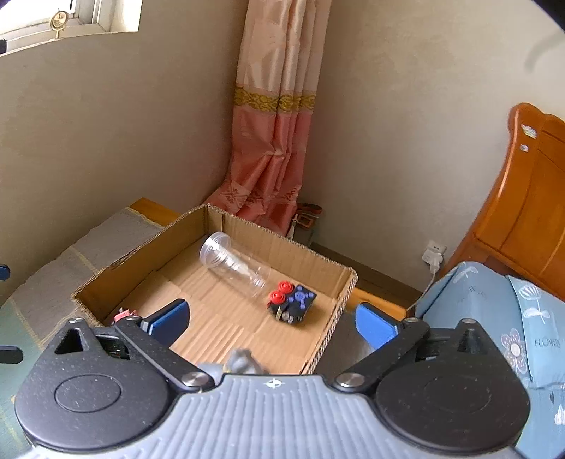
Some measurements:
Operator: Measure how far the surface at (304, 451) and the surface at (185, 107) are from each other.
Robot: Straight line: 70.3 centimeters.
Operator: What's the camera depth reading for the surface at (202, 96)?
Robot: Maybe 61.2 centimeters.
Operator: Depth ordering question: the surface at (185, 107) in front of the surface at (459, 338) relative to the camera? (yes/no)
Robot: no
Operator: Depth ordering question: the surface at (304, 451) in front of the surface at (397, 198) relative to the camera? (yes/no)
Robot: yes
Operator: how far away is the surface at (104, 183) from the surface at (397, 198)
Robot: Around 97.7 centimeters, point to point.
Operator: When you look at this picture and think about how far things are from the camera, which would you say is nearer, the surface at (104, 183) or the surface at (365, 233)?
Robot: Should be the surface at (104, 183).
